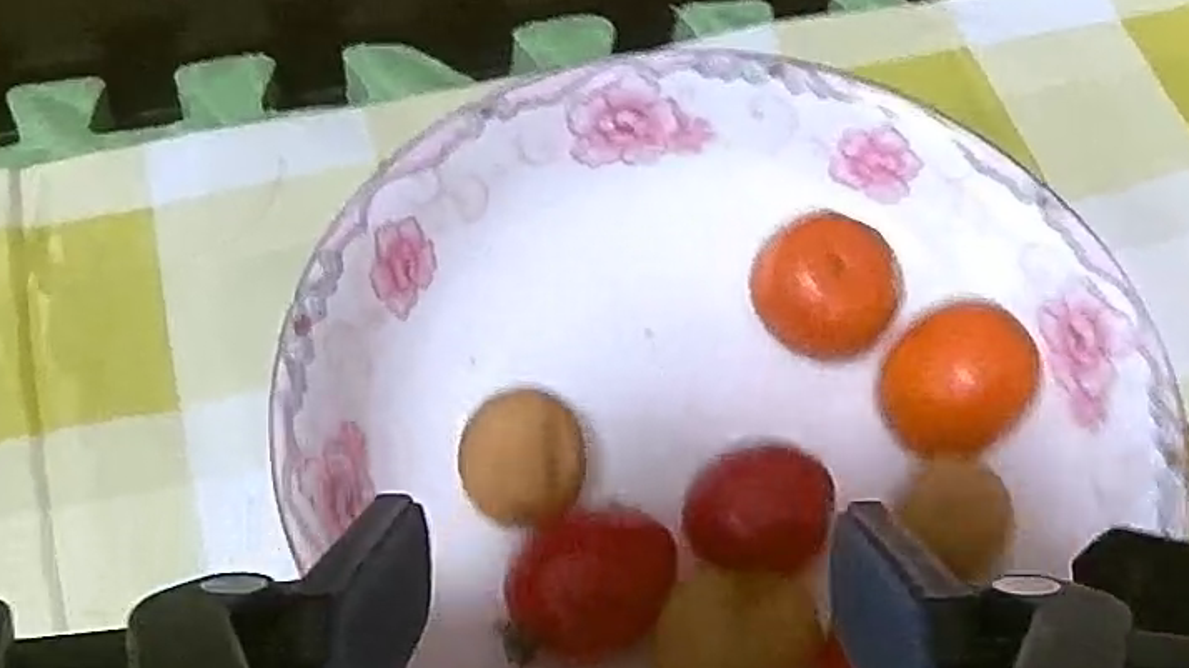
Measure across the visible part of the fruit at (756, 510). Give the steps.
True size ≈ 2.5 cm
Edges: (754, 572), (760, 444)
Size in the image = √((760 - 754)² + (572 - 444)²) = 128 px
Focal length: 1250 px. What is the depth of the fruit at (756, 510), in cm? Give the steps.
Depth = focal length · true size / size in the image = 1250 · 2.5 / 128 = 24.4 cm
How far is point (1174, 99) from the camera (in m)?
0.348
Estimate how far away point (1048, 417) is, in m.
0.267
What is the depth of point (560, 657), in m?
0.217
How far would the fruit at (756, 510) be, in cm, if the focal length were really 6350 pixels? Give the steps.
Depth = focal length · true size / size in the image = 6350 · 2.5 / 128 = 124.0 cm
